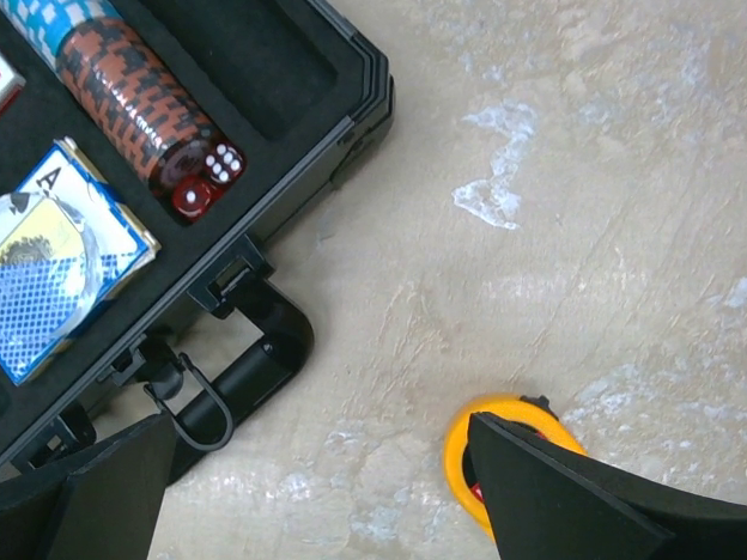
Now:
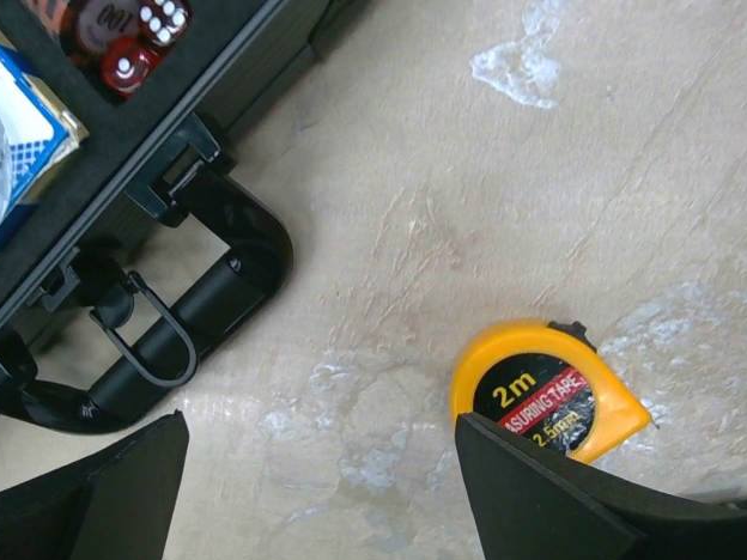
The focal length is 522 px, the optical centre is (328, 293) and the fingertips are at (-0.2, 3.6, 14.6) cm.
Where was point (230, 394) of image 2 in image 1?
[255, 458]
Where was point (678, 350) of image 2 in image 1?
[624, 418]
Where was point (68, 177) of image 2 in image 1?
[142, 280]
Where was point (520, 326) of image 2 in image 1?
[497, 399]
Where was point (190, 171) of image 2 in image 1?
[239, 276]
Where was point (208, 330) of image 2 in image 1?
[243, 402]
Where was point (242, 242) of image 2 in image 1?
[272, 330]
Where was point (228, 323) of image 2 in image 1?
[258, 396]
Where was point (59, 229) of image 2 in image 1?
[131, 319]
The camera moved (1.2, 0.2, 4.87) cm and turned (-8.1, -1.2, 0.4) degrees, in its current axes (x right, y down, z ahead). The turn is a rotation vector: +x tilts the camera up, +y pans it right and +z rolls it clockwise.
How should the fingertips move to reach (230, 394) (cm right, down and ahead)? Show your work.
Same point in image 1: (255, 458)
Lens distortion: small
Without the rotation = (255, 458) rotated by (8.1, 1.2, -0.4) degrees = (269, 380)
Shift in x = 269 - 230 = 39 px
Pixels from centre = 269 - 328 = -59 px
Depth = (focal length · move right - pixels from centre · move ahead) / shift = (522 · 1.2 - (-59) · 4.87) / 39 = (626.4 - (-287.33)) / 39 = 913.73 / 39 = 23.4 cm
Right of the camera = (x - centre x) · depth / focal length = (230 - 328) · 23.4 / 522 = -4.4 cm
Down from the camera = (y - centre y) · depth / focal length = (394 - 293) · 23.4 / 522 = 4.5 cm
Offset = (right, down, depth) - fingertips = (-4.4, 4.5, 23.4) - (-0.2, 3.6, 14.6) = (-4.2, 0.9, 8.8) cm
Would closing now pinch that exact spot? no
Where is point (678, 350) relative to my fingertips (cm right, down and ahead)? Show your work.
Same point in image 1: (624, 418)
Lens distortion: small
Without the rotation = (624, 418) rotated by (8.1, 1.2, -0.4) degrees = (632, 341)
Shift in x = 632 - 678 = -46 px
Pixels from centre = 632 - 328 = 304 px
Depth = (focal length · move right - pixels from centre · move ahead) / shift = (522 · 1.2 - 304 · 4.87) / (-46) = (626.4 - 1480.48) / (-46) = -854.08 / (-46) = 18.6 cm
Right of the camera = (x - centre x) · depth / focal length = (678 - 328) · 18.6 / 522 = 12.5 cm
Down from the camera = (y - centre y) · depth / focal length = (350 - 293) · 18.6 / 522 = 2.0 cm
Offset = (right, down, depth) - fingertips = (12.5, 2.0, 18.6) - (-0.2, 3.6, 14.6) = (12.7, -1.6, 4.0) cm
Would closing now pinch that exact spot? no
